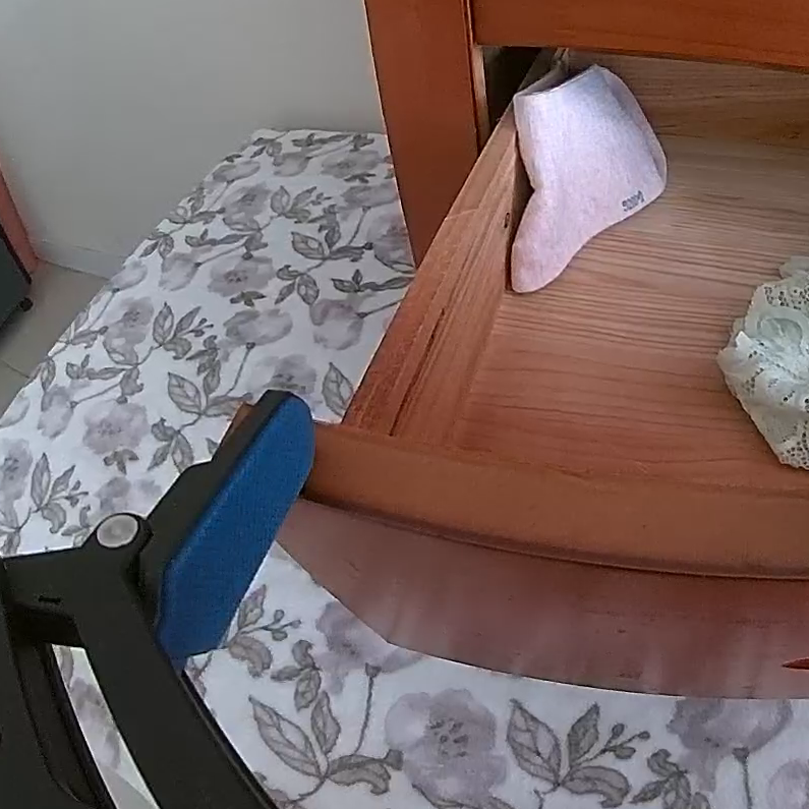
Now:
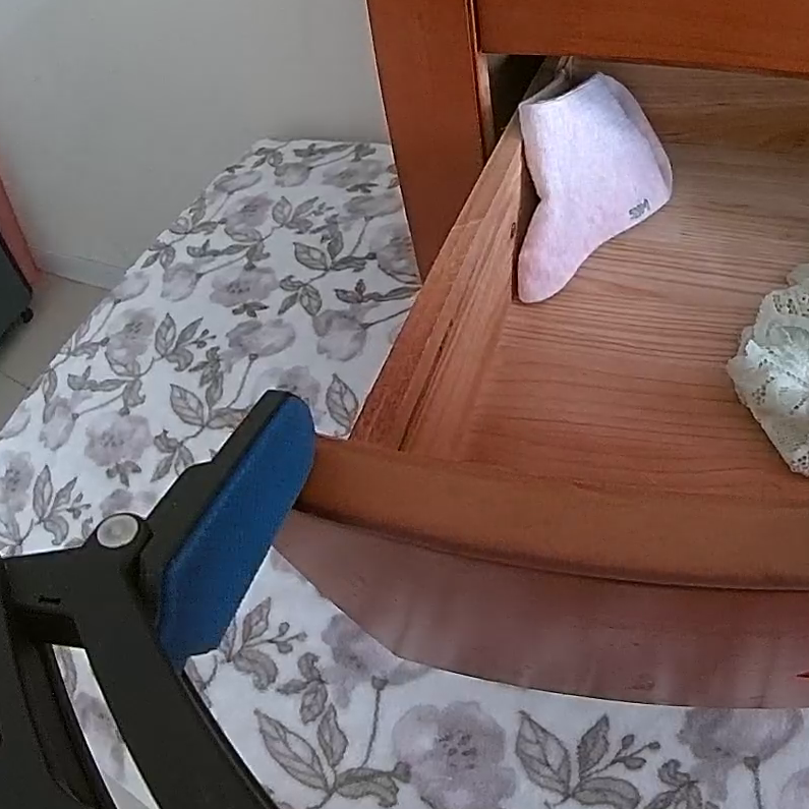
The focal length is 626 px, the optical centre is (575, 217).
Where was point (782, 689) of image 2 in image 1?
[772, 679]
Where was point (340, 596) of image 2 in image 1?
[333, 582]
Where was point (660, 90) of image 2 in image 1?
[655, 82]
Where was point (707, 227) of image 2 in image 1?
[700, 219]
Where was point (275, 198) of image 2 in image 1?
[273, 188]
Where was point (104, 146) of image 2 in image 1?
[103, 135]
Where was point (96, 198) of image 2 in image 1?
[95, 188]
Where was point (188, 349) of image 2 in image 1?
[186, 338]
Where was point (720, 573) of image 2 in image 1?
[699, 560]
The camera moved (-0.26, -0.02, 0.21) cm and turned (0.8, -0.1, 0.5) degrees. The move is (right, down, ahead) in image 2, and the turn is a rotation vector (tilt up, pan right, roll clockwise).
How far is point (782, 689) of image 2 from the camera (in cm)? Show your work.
Match in image 1: (772, 679)
Lens distortion: too large to triangulate
Estimated depth ≈ 14.4 cm
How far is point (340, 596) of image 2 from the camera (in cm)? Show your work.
Match in image 1: (333, 582)
Lens distortion: too large to triangulate
Estimated depth ≈ 13.8 cm
